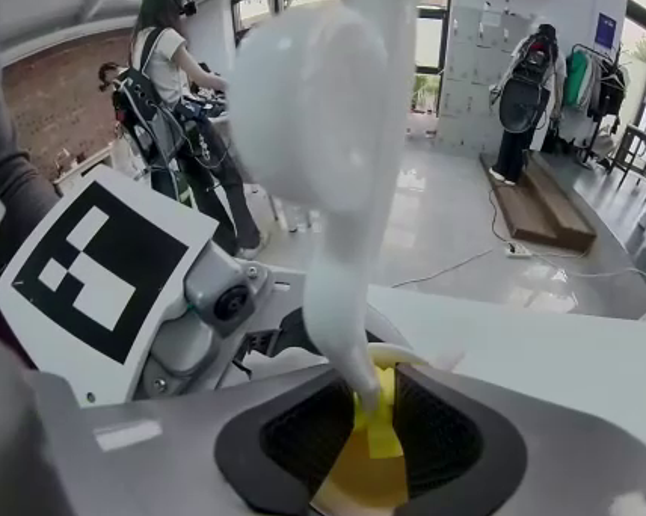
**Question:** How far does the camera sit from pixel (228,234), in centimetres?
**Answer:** around 153cm

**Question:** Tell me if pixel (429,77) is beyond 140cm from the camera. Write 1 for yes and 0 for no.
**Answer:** 1

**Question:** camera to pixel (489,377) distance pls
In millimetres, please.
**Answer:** around 154mm

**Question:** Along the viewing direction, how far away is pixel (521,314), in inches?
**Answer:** around 7in

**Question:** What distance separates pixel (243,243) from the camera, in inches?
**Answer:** around 62in

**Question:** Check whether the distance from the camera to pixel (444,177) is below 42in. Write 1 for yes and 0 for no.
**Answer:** 0

